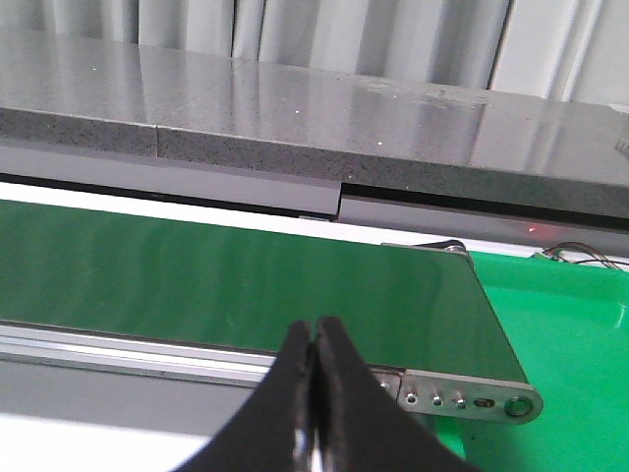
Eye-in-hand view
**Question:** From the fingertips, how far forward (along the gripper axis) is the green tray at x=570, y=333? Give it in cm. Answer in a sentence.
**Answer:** The forward distance from the fingertips along the tool axis to the green tray at x=570, y=333 is 29.2 centimeters.

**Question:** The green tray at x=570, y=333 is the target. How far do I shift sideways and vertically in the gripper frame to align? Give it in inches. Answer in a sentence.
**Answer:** To line the gripper up with the green tray at x=570, y=333 in its own frame, it should move 9.3 inches to the right and 7.2 inches down.

